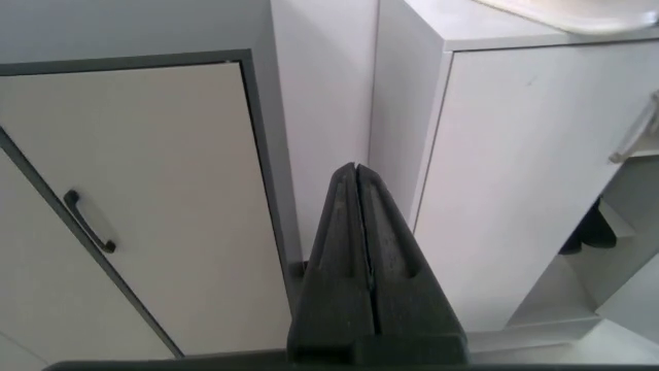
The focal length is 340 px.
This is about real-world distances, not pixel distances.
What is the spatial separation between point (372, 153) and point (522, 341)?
572mm

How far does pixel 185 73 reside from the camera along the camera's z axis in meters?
0.281

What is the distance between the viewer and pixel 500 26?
30.0cm

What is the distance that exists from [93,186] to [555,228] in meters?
0.575

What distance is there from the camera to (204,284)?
1.619ft

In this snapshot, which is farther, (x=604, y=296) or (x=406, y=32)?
(x=604, y=296)

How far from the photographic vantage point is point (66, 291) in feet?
1.538

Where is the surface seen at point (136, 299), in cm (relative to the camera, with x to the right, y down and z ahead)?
(-28.8, 16.4, 50.0)

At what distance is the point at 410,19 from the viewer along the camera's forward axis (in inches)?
14.26

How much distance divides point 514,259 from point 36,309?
71.5cm

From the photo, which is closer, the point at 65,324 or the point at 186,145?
the point at 186,145

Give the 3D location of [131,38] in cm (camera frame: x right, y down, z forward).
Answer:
(-16.8, -12.8, 28.4)

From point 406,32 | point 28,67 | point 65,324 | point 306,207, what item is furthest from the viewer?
point 306,207

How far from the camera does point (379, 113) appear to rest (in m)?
0.551

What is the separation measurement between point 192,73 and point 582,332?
93.7 cm

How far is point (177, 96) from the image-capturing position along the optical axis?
29.4 centimetres

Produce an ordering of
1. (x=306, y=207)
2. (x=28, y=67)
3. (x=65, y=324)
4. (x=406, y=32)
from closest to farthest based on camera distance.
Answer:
(x=28, y=67)
(x=406, y=32)
(x=65, y=324)
(x=306, y=207)

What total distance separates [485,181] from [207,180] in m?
0.316

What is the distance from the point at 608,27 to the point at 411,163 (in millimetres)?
208

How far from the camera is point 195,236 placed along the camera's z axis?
1.377ft

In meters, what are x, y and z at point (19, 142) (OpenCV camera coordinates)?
(-0.287, -0.043, 0.309)

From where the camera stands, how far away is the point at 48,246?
0.405 m

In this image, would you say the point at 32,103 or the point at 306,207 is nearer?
the point at 32,103
